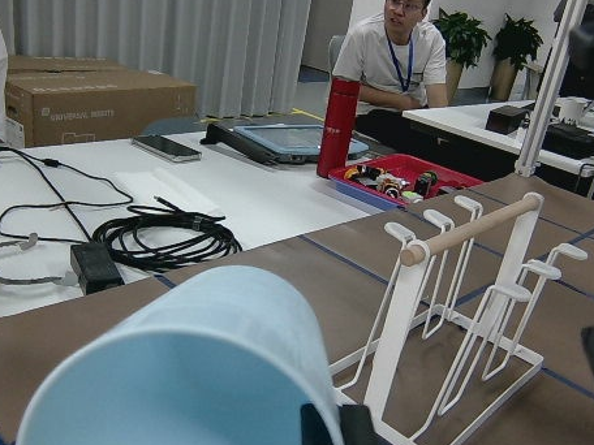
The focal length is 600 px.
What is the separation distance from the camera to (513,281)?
0.659 m

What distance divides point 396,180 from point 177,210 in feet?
1.636

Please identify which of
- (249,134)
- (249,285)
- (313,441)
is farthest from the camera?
(249,134)

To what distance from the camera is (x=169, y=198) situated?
1.103 m

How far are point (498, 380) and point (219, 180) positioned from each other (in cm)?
76.4

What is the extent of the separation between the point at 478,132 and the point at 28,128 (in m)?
1.966

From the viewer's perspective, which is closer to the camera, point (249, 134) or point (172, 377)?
point (172, 377)

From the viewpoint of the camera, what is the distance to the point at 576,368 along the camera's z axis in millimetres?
662

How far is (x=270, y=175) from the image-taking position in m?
1.325

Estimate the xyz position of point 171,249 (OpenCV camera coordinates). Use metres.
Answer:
(-0.191, 0.041, 0.918)

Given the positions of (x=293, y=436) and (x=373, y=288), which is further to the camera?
(x=373, y=288)

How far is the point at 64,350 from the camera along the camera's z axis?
0.554 metres

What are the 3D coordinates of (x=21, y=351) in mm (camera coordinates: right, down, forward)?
(-247, 116, 541)

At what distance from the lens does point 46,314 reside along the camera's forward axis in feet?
1.967

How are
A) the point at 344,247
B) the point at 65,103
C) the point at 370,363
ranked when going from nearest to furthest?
the point at 370,363 < the point at 344,247 < the point at 65,103

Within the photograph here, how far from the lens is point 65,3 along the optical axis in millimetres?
3461

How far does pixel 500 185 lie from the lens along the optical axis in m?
1.260

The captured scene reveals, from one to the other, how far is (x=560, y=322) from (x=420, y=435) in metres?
0.328

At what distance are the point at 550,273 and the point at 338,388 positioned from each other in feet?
0.705

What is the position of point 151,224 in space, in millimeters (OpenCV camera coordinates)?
(-237, 3, 988)

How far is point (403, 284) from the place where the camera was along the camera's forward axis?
46.5cm

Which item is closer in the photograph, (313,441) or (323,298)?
(313,441)

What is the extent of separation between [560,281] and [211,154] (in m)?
0.818
